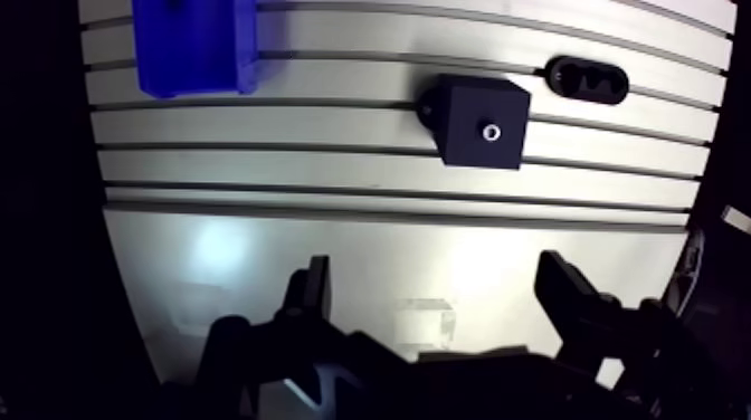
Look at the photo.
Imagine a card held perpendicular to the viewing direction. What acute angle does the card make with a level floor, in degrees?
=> 25 degrees
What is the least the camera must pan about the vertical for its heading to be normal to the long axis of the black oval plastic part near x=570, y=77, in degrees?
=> 3 degrees
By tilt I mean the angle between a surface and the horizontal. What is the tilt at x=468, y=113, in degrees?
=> 3 degrees
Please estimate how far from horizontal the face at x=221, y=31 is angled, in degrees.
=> 1 degree
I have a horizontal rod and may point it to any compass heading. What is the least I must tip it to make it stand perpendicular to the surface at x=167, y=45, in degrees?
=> 5 degrees
